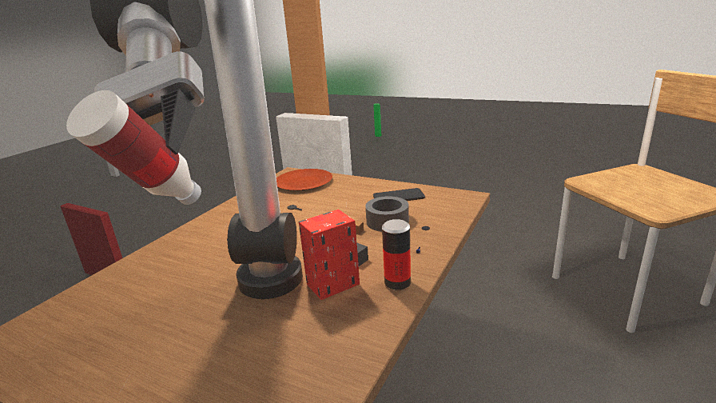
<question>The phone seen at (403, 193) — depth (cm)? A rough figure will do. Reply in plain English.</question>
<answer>The range from the camera to the phone seen at (403, 193) is 128 cm.</answer>
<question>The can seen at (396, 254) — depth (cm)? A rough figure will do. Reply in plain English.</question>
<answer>The range from the camera to the can seen at (396, 254) is 83 cm.</answer>
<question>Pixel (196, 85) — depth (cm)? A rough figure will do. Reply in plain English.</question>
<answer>The range from the camera to pixel (196, 85) is 53 cm.</answer>
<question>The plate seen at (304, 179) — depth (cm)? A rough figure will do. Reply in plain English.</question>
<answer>The range from the camera to the plate seen at (304, 179) is 145 cm.</answer>
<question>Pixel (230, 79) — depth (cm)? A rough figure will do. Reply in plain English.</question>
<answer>The range from the camera to pixel (230, 79) is 74 cm.</answer>
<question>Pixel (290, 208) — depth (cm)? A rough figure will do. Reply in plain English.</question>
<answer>The range from the camera to pixel (290, 208) is 125 cm.</answer>
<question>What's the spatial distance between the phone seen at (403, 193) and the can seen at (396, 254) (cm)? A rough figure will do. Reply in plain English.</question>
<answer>The distance from the phone seen at (403, 193) to the can seen at (396, 254) is 47 cm.</answer>
